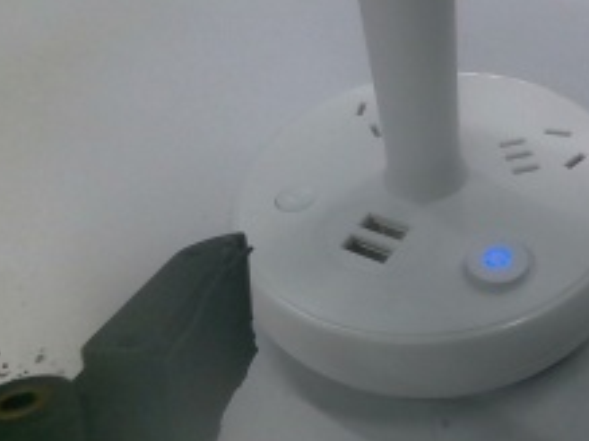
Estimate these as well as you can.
What's the camera depth reading for the small round button @ x=496, y=264? Round it.
5 in

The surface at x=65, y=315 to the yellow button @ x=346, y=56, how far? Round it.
No yellow button in view, so I can't say.

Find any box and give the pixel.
I can't see the box here.

